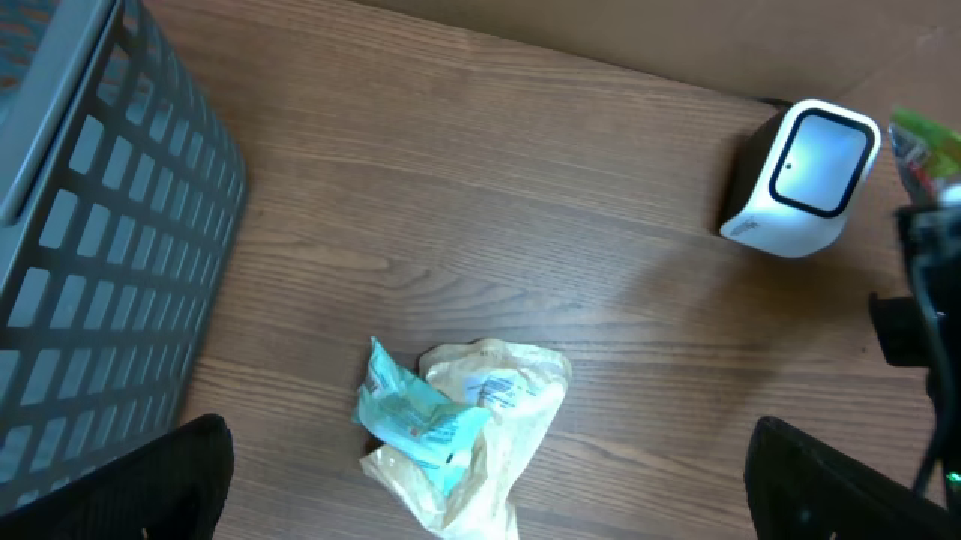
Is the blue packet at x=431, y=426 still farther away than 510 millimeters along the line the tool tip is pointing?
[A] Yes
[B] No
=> B
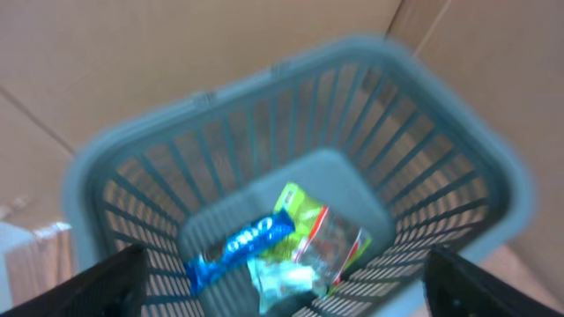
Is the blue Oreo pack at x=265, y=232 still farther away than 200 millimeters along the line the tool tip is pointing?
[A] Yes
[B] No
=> A
